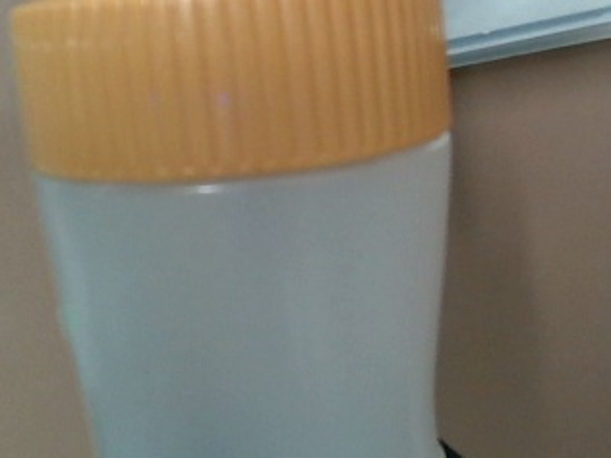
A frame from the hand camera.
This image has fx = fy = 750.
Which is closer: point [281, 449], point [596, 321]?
point [281, 449]

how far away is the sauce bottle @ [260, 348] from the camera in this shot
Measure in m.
approximately 0.085 m

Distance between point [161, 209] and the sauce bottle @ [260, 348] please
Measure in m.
approximately 0.019 m

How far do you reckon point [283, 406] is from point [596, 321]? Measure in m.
approximately 0.191 m

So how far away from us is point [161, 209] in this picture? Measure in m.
approximately 0.080 m

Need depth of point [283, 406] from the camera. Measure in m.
approximately 0.088 m

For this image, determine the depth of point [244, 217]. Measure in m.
approximately 0.079 m

